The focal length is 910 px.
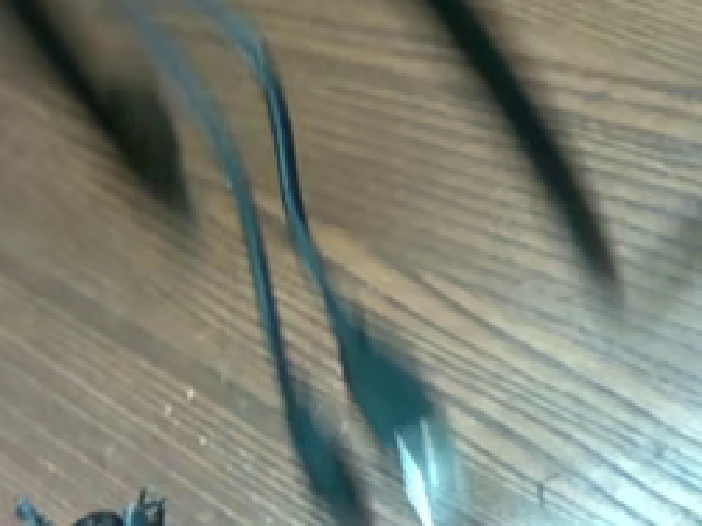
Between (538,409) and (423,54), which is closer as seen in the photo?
(538,409)

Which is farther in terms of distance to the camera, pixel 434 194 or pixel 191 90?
pixel 191 90

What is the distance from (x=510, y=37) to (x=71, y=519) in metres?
0.262

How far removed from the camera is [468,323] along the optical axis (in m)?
0.349

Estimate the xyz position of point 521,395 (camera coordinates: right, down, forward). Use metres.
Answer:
(0.064, 0.049, 0.334)

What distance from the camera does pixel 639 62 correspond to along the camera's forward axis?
36.3 centimetres

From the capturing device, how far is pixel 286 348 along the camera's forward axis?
0.367m

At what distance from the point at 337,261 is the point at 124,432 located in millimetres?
107

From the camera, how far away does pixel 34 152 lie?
43.3 centimetres

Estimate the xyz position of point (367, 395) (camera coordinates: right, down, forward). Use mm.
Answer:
(8, 51, 352)

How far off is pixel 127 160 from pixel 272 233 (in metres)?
0.080

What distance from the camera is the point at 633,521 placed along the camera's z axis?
309mm

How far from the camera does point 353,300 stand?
1.199 ft

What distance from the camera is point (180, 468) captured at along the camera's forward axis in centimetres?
36.4

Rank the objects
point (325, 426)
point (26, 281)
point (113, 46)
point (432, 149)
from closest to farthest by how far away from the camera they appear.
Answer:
point (325, 426), point (432, 149), point (26, 281), point (113, 46)

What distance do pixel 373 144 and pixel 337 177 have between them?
21 mm

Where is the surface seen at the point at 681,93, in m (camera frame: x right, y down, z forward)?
(0.135, -0.069, 0.354)

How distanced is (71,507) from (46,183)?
0.143 meters

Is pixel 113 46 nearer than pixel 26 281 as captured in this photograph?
No

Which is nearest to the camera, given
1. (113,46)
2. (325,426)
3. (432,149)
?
(325,426)

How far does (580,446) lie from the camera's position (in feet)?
1.057

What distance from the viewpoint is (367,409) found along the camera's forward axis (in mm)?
350

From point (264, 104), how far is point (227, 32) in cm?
4.5
